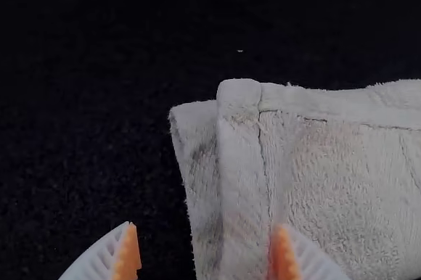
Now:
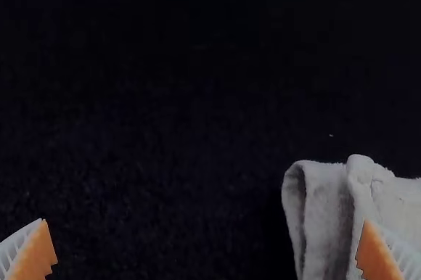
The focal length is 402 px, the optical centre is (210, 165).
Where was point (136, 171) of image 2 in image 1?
[7, 157]
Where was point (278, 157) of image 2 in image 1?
[168, 94]
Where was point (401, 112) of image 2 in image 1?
[342, 2]
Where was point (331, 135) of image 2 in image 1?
[240, 50]
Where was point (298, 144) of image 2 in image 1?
[195, 72]
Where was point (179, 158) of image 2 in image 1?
[50, 129]
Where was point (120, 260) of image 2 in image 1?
[2, 259]
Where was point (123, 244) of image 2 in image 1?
[2, 241]
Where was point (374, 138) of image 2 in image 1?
[305, 41]
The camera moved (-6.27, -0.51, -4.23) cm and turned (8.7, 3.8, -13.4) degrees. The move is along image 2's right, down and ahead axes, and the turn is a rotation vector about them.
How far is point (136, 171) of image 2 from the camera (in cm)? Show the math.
Match in image 1: (7, 157)
Lens distortion: too large to triangulate
Estimated depth ≈ 19.1 cm
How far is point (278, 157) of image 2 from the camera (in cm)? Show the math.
Match in image 1: (168, 94)
Lens distortion: small
Corrected for the turn = (168, 94) rotated by (-8.7, -3.8, 13.4) degrees = (152, 144)
Parallax in x = 152 − 278 = -126 px
Pixels from centre = 152 − 210 = -58 px
Depth = (focal length × move right − pixels from centre × move ahead) / parallax = (402 × (-6.27) − (-58) × (-4.23)) / (-126) = (-2520.54 − 245.34) / (-126) = -2765.88 / (-126) = 22.0 cm
